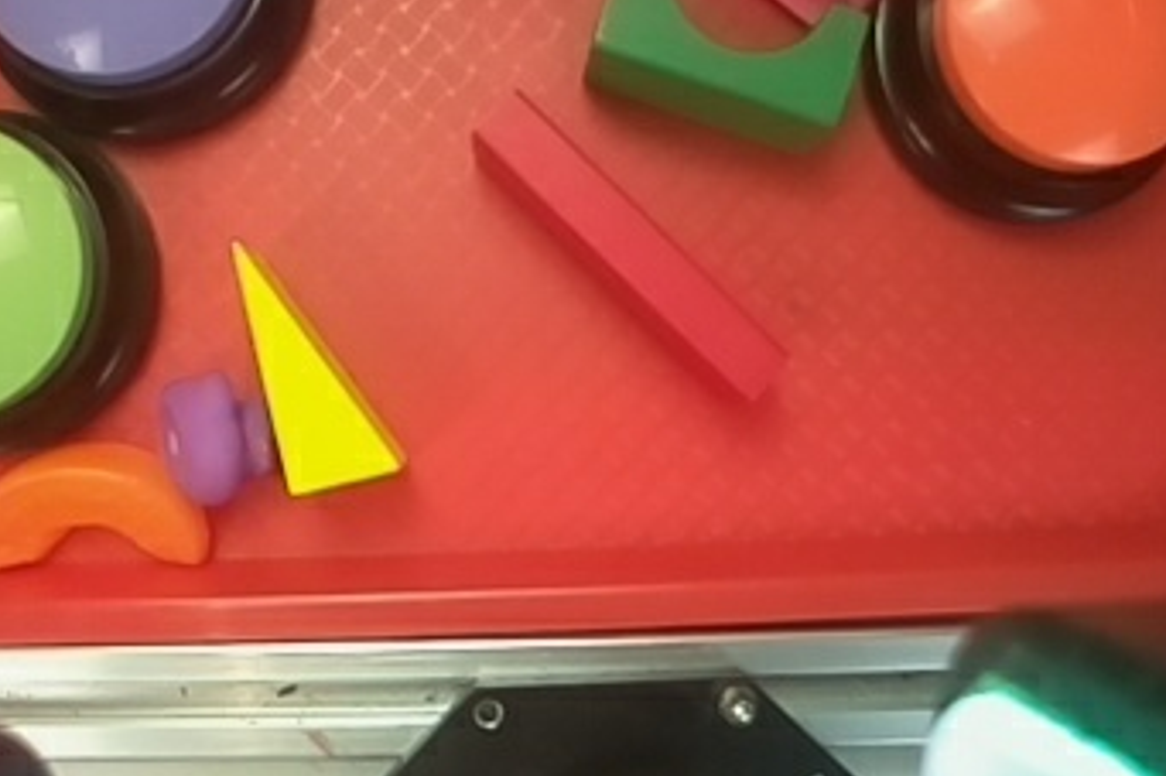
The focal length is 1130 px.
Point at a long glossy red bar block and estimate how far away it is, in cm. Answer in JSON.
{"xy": [624, 247], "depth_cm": 26.0}
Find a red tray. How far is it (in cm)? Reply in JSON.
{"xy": [1126, 456], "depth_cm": 28.6}
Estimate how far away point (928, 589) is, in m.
0.273
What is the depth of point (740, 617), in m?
0.274
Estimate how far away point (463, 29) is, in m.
0.290
